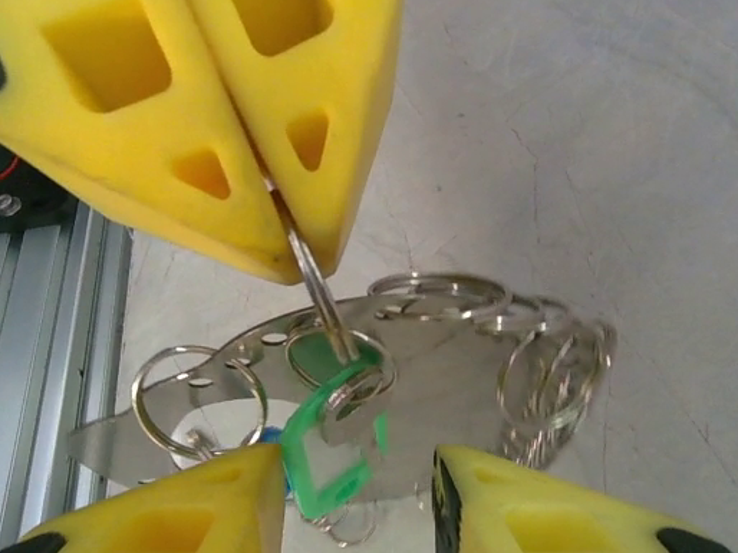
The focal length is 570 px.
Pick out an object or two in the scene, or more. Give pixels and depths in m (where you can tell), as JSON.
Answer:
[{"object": "green tag", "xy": [329, 454]}, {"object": "tabletop", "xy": [615, 131], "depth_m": 0.332}]

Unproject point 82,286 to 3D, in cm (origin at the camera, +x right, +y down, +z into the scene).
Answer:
(-15.4, 0.5, 29.8)

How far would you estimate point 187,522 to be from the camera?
0.236 feet

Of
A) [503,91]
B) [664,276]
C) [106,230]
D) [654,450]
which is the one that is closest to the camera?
[654,450]

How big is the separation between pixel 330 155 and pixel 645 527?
56mm

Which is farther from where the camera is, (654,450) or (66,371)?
(66,371)

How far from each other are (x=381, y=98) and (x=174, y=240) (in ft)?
0.097

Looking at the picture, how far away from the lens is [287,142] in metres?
0.061

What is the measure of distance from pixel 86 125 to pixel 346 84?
2.8cm

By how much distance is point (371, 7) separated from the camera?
0.061 metres

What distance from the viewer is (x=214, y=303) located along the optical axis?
11.26 inches

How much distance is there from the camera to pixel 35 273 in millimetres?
304

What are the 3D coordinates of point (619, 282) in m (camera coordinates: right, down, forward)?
(0.122, 0.003, 0.279)

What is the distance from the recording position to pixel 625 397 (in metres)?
0.249

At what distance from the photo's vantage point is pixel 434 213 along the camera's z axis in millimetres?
308

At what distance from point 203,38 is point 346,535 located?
212 mm

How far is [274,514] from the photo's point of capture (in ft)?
0.285

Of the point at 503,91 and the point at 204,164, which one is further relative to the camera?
the point at 503,91
